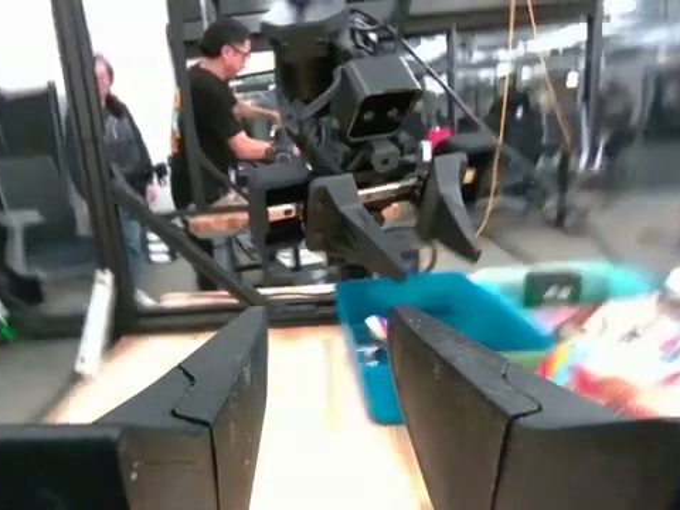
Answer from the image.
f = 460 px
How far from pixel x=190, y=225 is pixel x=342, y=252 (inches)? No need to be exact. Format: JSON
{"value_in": 56}

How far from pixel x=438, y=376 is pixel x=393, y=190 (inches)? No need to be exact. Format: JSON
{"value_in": 11}

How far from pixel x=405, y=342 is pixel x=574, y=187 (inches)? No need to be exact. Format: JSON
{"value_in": 201}

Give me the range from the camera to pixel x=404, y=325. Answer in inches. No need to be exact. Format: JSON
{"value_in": 4}

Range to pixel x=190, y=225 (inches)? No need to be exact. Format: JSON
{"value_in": 64}

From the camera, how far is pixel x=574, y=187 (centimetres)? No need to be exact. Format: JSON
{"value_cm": 463}

